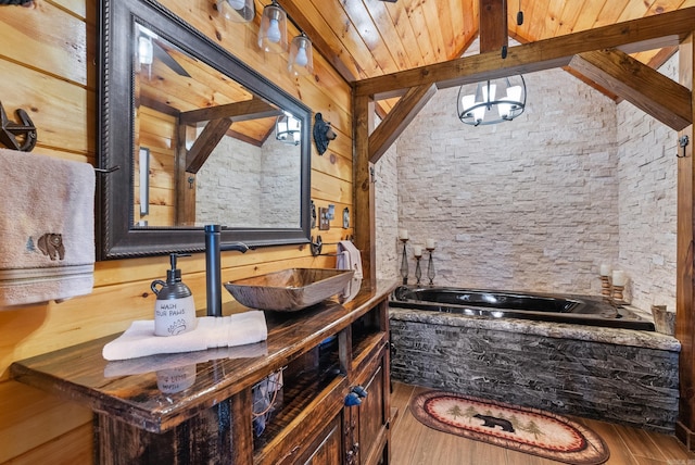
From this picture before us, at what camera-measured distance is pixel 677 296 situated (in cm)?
196

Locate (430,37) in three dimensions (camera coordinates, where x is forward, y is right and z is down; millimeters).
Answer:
(3131, 821, -1927)

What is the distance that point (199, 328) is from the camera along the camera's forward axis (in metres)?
0.80

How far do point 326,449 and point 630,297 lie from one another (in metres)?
3.52

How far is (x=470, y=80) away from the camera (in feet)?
7.52

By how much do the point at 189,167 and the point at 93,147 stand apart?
32cm

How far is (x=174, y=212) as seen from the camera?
3.51ft

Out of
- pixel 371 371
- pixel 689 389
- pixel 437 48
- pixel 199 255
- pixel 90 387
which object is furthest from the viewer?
pixel 437 48

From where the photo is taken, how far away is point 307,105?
1888 millimetres

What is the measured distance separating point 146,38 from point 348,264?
4.93 feet

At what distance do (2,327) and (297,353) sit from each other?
0.63 m

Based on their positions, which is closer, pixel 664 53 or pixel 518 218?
pixel 664 53

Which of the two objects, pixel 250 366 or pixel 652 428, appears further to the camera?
pixel 652 428

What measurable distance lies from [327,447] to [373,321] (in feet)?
2.17

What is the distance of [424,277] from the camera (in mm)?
4176

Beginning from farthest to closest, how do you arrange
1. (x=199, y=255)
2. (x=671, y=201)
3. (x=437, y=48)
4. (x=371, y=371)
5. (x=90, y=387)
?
(x=437, y=48) → (x=671, y=201) → (x=371, y=371) → (x=199, y=255) → (x=90, y=387)

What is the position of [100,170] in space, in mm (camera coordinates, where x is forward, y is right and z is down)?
(809, -631, -159)

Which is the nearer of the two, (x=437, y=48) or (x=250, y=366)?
(x=250, y=366)

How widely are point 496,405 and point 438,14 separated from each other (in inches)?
132

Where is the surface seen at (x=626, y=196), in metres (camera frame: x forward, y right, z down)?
(3.23, 2.84, -0.37)

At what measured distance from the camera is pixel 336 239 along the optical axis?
2.25m

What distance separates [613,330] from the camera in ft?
6.95

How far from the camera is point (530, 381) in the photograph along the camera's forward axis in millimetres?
2285
